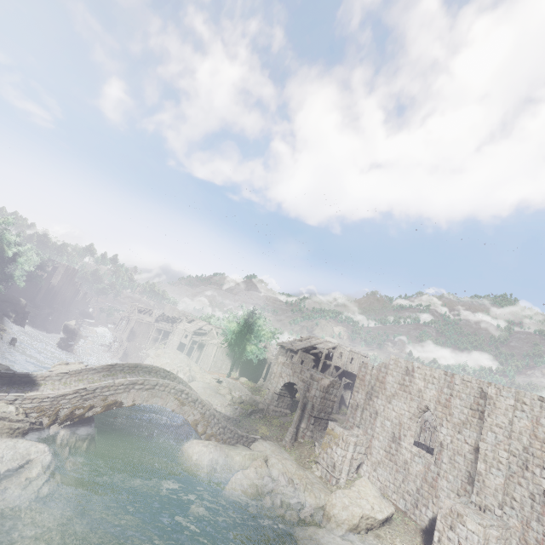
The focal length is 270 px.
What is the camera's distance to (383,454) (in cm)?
2066

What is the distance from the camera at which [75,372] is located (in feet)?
63.7

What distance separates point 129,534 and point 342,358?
105 ft

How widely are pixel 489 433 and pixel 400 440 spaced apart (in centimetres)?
591

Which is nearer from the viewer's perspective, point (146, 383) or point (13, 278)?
point (146, 383)

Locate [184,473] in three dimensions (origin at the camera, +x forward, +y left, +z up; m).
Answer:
(18.30, 5.92, -13.47)

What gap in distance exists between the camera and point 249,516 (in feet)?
51.8

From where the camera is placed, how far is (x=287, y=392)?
3134cm

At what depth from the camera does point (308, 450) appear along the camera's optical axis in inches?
933

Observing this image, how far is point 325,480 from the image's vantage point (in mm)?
20500

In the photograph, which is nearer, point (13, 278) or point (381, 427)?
point (381, 427)

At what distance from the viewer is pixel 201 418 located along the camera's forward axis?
68.8ft

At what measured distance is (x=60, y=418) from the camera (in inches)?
627

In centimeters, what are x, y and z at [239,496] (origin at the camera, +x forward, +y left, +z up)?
(1733, 208, -1427)

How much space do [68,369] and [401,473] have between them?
28849 mm

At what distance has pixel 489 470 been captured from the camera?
51.1 ft

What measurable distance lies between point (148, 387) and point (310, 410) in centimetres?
1566

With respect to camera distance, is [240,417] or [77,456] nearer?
[77,456]

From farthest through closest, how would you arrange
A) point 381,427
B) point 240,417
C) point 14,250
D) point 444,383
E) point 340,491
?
point 14,250
point 240,417
point 381,427
point 444,383
point 340,491

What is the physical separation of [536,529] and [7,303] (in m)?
65.4

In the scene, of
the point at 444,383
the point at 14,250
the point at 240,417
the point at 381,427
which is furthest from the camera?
the point at 14,250

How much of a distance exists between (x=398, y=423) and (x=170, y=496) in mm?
16321

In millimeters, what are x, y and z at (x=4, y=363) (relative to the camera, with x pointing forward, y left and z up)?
(24344, 23925, -8102)
